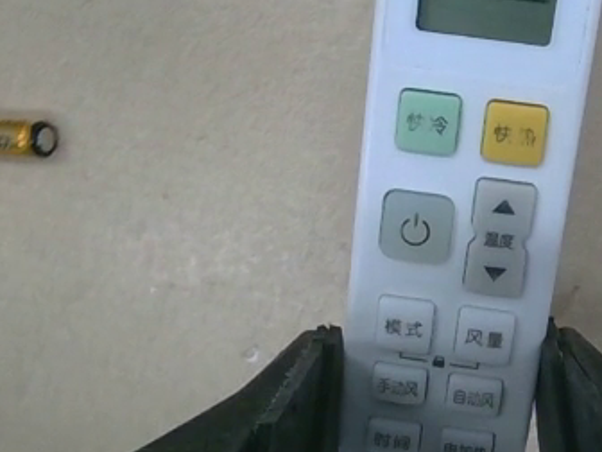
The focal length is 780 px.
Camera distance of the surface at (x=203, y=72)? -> 210 millimetres
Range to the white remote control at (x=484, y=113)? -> 119 millimetres
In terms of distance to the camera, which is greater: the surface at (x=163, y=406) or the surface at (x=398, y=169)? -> The surface at (x=163, y=406)
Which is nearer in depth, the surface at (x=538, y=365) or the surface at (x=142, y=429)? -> The surface at (x=538, y=365)
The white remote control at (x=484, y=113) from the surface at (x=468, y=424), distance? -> 54 millimetres
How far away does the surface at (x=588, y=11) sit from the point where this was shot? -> 111 millimetres
